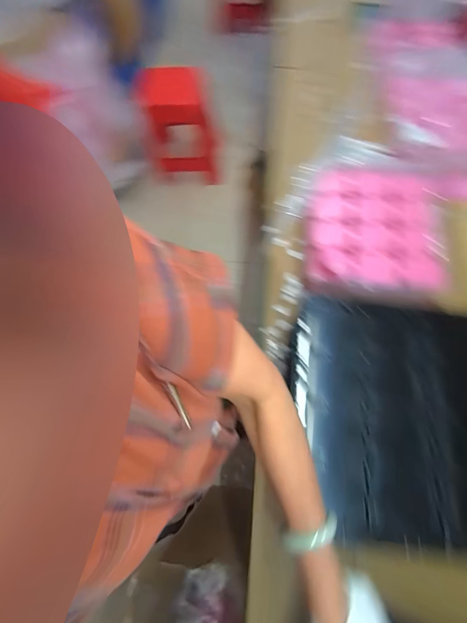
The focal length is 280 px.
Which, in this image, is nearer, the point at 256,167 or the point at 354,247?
the point at 354,247

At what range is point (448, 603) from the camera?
45.6 cm

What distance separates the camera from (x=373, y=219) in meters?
0.64

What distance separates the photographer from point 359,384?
0.45m

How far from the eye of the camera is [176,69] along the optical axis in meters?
1.53

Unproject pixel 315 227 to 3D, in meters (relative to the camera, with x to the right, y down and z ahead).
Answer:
(0.207, -0.209, 0.653)

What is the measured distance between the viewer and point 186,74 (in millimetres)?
1532

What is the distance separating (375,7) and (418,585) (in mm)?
1872

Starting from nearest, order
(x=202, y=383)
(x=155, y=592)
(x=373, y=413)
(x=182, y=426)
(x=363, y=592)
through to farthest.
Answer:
(x=182, y=426) → (x=202, y=383) → (x=363, y=592) → (x=373, y=413) → (x=155, y=592)

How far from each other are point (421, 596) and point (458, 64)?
1449 mm

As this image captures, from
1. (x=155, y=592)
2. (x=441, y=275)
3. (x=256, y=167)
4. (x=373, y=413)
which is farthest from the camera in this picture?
(x=256, y=167)

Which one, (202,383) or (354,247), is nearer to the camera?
(202,383)

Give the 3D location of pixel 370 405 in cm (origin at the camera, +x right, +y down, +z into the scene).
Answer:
(22.8, 15.1, 43.8)

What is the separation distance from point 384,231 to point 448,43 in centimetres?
96.8

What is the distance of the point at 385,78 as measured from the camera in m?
0.88

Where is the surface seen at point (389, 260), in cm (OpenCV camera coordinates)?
(36.2, -12.0, 59.8)

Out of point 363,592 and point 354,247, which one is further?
point 354,247

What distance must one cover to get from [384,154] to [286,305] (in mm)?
575

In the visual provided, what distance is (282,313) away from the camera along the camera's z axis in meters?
0.69

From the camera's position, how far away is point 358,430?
1.384ft

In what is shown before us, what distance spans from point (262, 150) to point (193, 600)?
81.68 inches

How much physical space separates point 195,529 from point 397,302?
2.606 feet

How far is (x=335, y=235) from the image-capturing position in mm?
635
